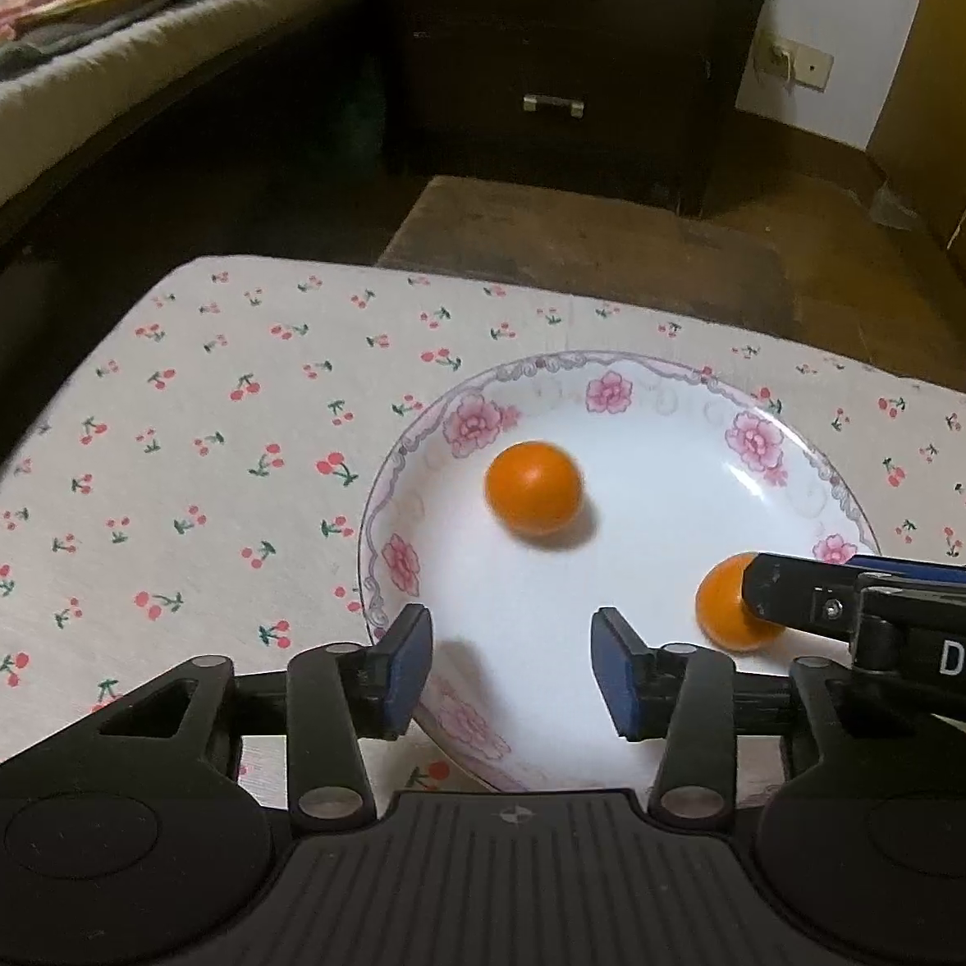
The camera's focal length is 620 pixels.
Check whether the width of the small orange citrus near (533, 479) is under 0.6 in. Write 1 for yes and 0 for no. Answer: 0
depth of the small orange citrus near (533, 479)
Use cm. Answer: Roughly 20.8 cm.
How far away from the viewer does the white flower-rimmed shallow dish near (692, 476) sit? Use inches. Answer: Close to 9.8 in.
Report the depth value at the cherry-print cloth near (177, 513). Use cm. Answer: Roughly 22.0 cm from the viewpoint.
